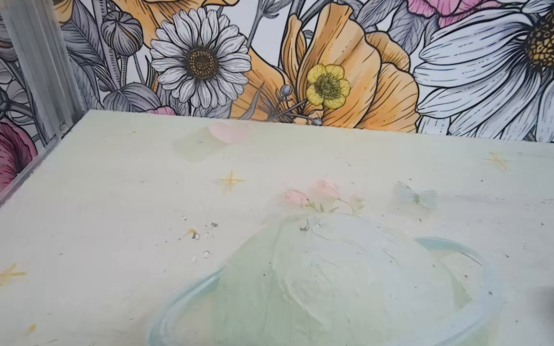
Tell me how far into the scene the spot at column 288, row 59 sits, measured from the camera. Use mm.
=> 423 mm
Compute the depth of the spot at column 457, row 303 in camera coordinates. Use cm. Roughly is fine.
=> 25 cm
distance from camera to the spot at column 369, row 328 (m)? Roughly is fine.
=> 0.23 m
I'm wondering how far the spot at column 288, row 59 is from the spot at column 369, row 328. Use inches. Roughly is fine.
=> 12 in
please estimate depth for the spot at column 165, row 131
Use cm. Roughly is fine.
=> 39 cm
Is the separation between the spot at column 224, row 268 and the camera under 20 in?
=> yes
